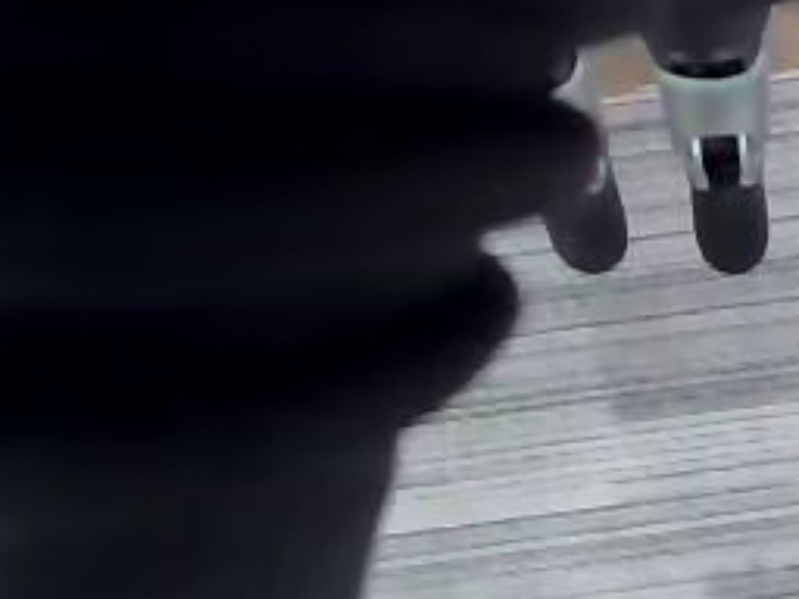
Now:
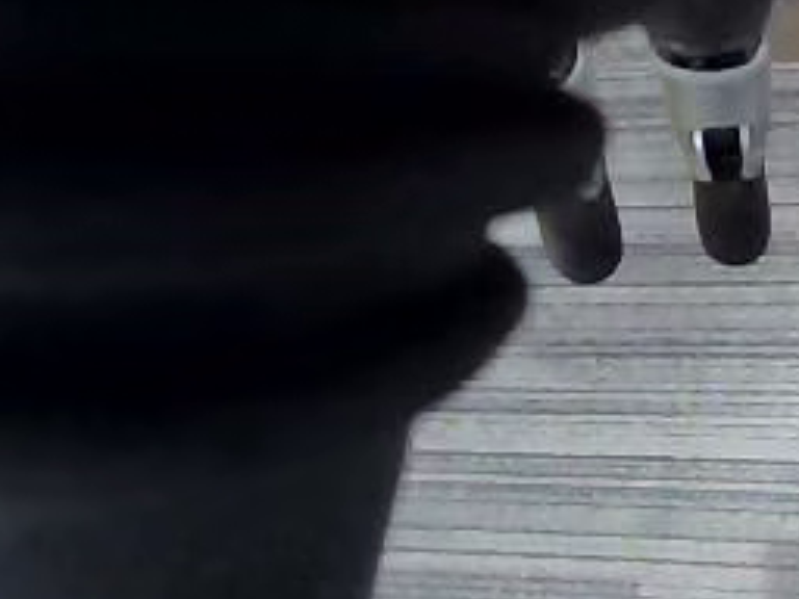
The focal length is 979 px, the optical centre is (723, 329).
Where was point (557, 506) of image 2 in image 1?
out of view
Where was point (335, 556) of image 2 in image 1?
on the gripper
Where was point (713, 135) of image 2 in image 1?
on the gripper
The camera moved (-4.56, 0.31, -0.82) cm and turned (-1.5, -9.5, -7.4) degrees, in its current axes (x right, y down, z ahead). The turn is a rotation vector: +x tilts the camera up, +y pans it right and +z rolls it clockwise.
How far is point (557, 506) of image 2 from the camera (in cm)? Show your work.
In image 1: out of view, so can't triangulate
Estimated depth: about 61.4 cm
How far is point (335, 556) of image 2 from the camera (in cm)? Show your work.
In image 1: it moves with the camera, so can't triangulate
Estimated depth: about 5.9 cm
